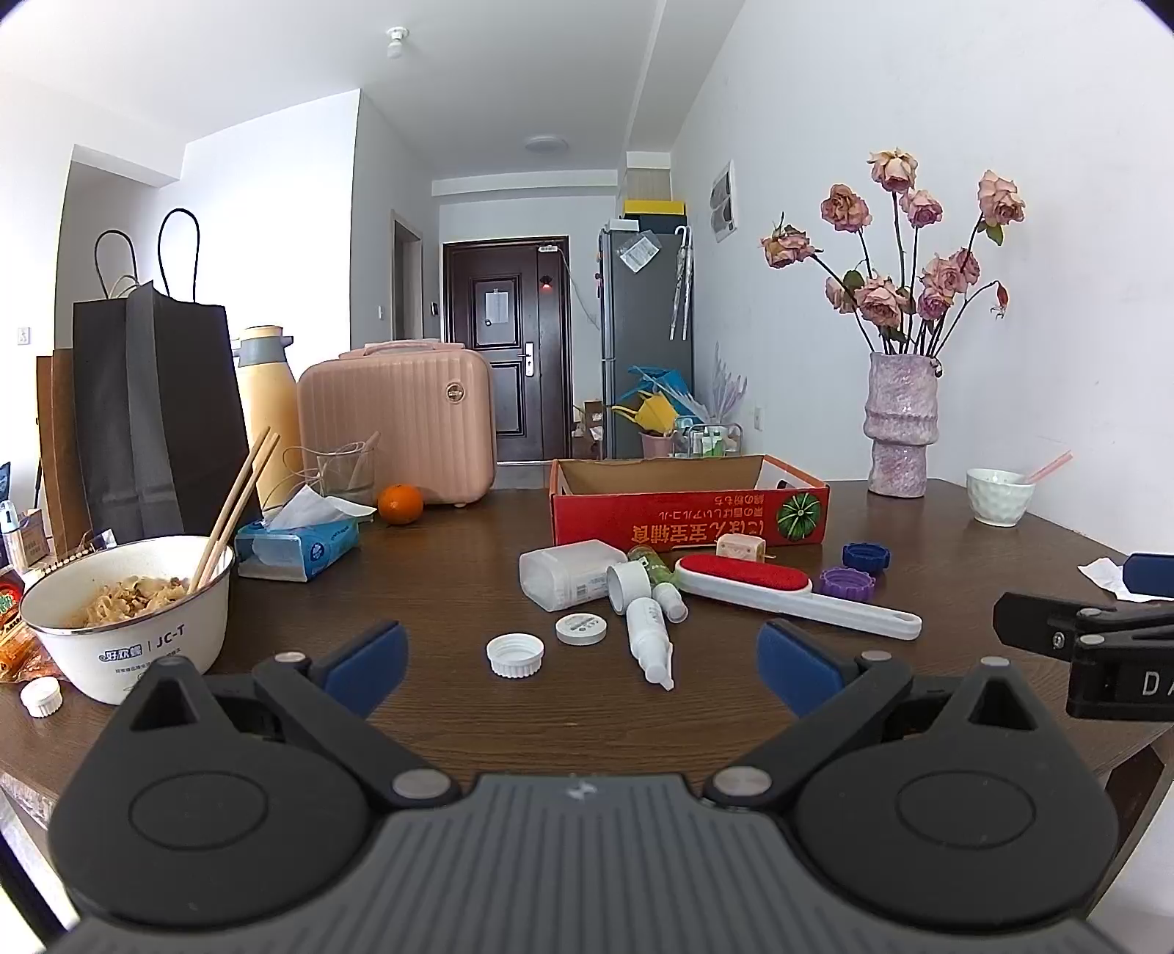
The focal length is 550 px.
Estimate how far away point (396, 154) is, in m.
3.28
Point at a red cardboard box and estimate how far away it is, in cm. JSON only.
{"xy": [666, 505], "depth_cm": 60.4}
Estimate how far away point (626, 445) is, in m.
3.45
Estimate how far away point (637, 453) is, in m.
3.41
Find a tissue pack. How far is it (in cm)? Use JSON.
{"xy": [295, 555], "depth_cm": 52.8}
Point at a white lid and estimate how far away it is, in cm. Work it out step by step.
Location: (580, 627)
Edges: (556, 629), (606, 629)
Apparent span = 606 - 556 = 50 px
Real span ≈ 4.0 cm
Distance = focal length · real span / apparent span = 550 · 4.0 / 50 = 44.0 cm
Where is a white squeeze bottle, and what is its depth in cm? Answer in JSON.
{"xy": [650, 643], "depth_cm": 38.2}
